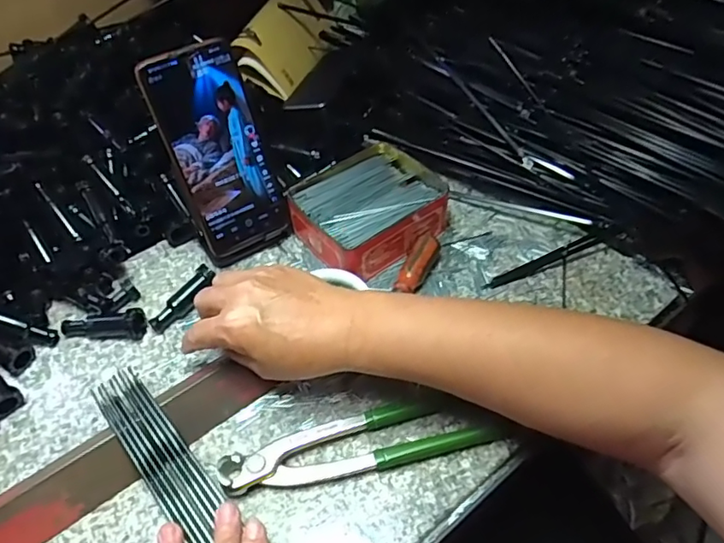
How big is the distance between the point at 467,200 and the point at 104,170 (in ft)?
1.144

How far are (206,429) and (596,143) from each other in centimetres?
41.5

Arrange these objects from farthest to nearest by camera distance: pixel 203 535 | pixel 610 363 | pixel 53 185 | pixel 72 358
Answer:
pixel 53 185 > pixel 72 358 > pixel 203 535 > pixel 610 363

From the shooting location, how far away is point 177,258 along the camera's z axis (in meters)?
0.513

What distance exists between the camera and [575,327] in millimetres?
322

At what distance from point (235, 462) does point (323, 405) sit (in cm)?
7.4

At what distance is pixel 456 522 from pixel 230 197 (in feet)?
1.018

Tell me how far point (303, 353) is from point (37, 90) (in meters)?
0.399

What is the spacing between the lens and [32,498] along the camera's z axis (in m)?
0.347

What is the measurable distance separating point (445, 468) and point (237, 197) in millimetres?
279

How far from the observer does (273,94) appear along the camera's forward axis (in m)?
0.581

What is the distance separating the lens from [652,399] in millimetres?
289

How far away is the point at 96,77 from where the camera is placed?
52.5 centimetres

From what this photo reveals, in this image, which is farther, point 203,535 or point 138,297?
point 138,297

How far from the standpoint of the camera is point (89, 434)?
1.305 feet

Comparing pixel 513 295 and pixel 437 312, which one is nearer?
pixel 437 312

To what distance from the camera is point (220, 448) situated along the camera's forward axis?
1.266ft

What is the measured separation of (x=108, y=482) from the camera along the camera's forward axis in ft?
1.209

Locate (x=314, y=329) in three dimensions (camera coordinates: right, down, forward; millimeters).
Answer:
(-30, 37, 348)

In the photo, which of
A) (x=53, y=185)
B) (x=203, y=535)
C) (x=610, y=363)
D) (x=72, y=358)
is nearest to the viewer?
(x=610, y=363)

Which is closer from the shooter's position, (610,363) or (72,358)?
(610,363)

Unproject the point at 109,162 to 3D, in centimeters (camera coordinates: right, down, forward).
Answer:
(-23.6, -10.2, 50.6)

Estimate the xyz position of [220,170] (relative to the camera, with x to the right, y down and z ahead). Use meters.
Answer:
(-0.120, -0.086, 0.462)
